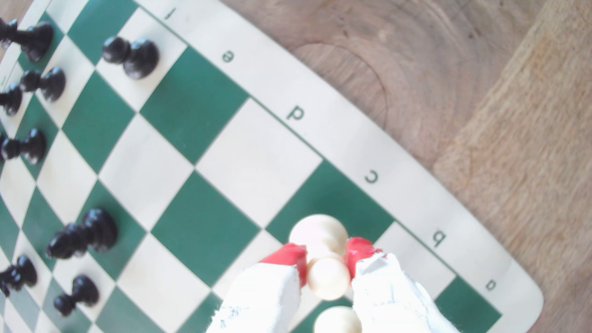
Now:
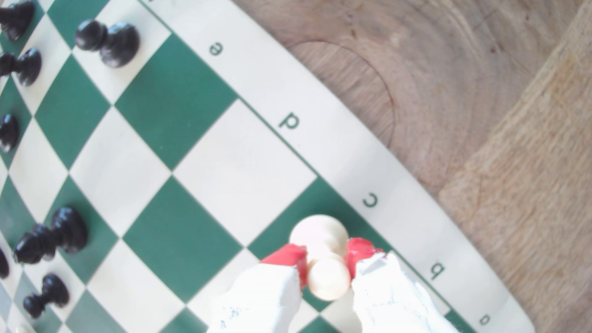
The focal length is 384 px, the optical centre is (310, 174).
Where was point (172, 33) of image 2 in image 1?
[188, 46]
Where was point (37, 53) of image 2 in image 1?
[60, 70]
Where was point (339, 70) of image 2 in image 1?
[336, 66]
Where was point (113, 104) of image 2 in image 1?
[138, 112]
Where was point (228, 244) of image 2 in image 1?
[247, 227]
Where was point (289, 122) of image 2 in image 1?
[296, 114]
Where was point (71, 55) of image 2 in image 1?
[95, 71]
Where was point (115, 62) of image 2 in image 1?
[137, 74]
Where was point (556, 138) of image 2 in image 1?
[539, 109]
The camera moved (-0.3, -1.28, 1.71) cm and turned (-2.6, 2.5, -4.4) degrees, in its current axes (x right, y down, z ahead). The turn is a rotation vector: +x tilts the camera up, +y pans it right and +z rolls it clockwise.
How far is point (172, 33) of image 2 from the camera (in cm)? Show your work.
In image 1: (188, 46)
Lens distortion: too large to triangulate
Depth by eye ≈ 12.3 cm
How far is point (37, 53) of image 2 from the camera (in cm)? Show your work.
In image 1: (60, 70)
Lens distortion: too large to triangulate
Depth by eye ≈ 12.1 cm
